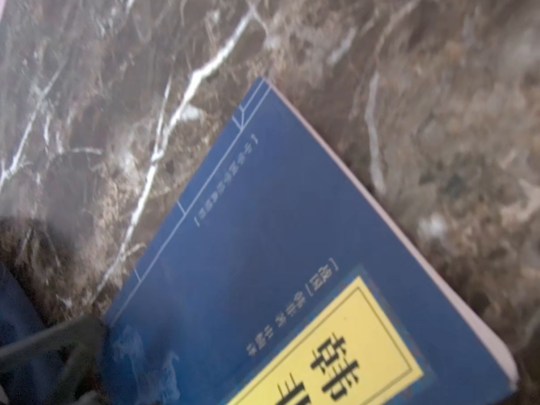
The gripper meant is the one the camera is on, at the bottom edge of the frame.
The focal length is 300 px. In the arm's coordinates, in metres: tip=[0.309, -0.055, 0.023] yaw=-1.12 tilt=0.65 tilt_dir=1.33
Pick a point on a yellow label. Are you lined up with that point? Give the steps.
Yellow label: at (346, 364)
Going straight down, the gripper lands at: (306, 382)
Error right in the image ≈ 0.013 m
Error up in the image ≈ 0.009 m
Image right, in the arm's axes = (cos(yaw), sin(yaw)) = (cos(-1.12), sin(-1.12)) = (0.436, -0.900)
Image up, in the arm's axes = (-sin(yaw), cos(yaw)) = (0.900, 0.436)
Move = error right × image right + error up × image up = 0.013 × (0.436, -0.900) + 0.009 × (0.900, 0.436) = (0.014, -0.008) m
New position = tip + move = (0.309, -0.055) + (0.014, -0.008) = (0.323, -0.063) m
Distance to move = √(0.014² + (-0.008)²) = 0.016 m
Lined up (within 0.02 m)? 0.016 < 0.02, so yes
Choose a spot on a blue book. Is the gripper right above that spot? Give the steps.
Blue book: at (311, 355)
Going straight down, the gripper lands at: (306, 382)
Error right in the image ≈ 0.000 m
Error up in the image ≈ 0.008 m
Image right, in the arm's axes = (cos(yaw), sin(yaw)) = (cos(-1.12), sin(-1.12)) = (0.436, -0.900)
Image up, in the arm's axes = (-sin(yaw), cos(yaw)) = (0.900, 0.436)
Move = error right × image right + error up × image up = 0.000 × (0.436, -0.900) + 0.008 × (0.900, 0.436) = (0.007, 0.003) m
New position = tip + move = (0.309, -0.055) + (0.007, 0.003) = (0.316, -0.052) m
Distance to move = √(0.007² + 0.003²) = 0.008 m
Lined up (within 0.02 m)? 0.008 < 0.02, so yes
